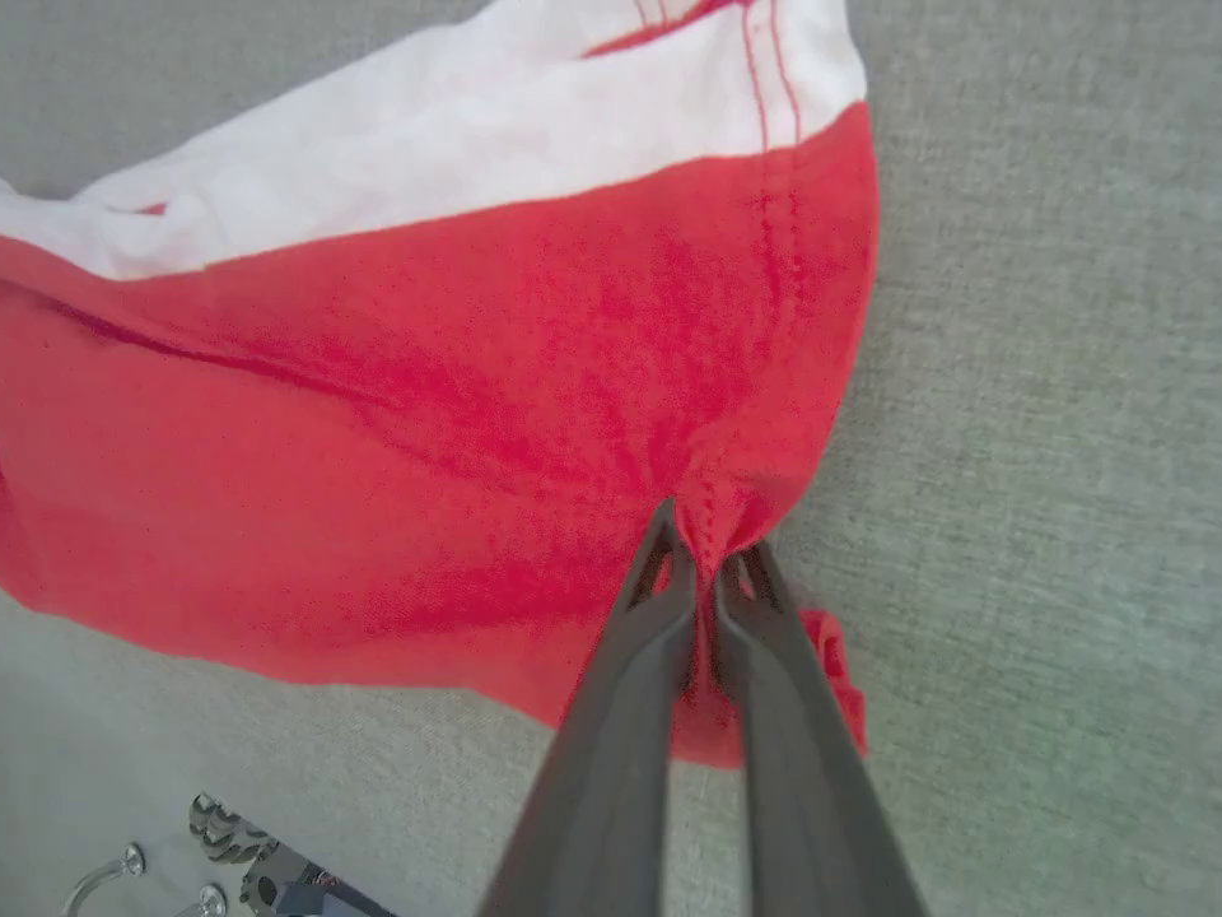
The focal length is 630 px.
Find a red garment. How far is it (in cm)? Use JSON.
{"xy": [437, 433], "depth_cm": 13.1}
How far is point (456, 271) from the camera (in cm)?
12.3
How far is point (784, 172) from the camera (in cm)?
9.9
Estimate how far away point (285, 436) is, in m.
0.142
